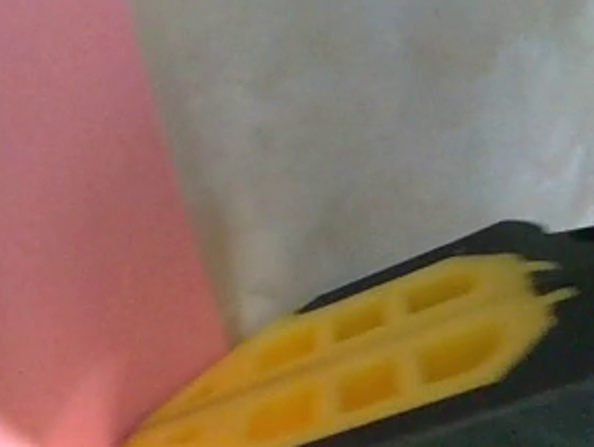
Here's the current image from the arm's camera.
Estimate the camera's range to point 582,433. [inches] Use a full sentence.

From the viewpoint of this photo, point 582,433 is 3.3 inches away.

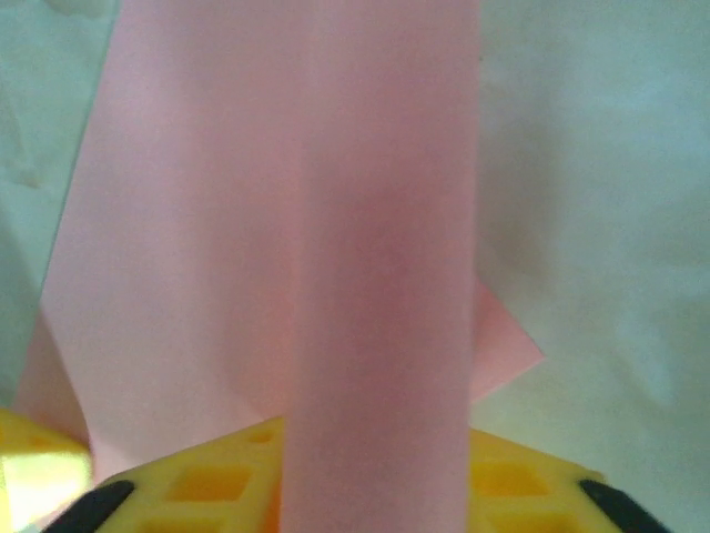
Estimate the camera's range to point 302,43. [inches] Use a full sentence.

From the viewpoint of this photo, point 302,43 is 3.3 inches away.

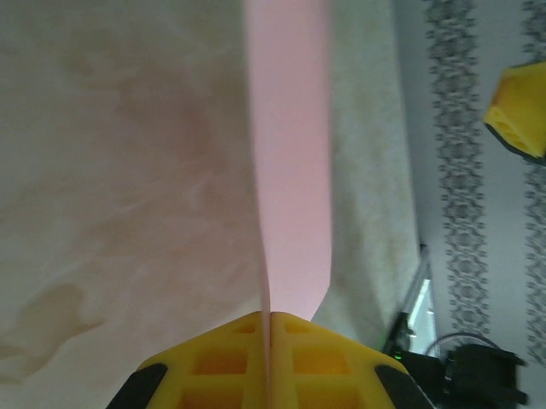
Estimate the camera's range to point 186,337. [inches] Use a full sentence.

From the viewpoint of this photo, point 186,337 is 7.4 inches away.

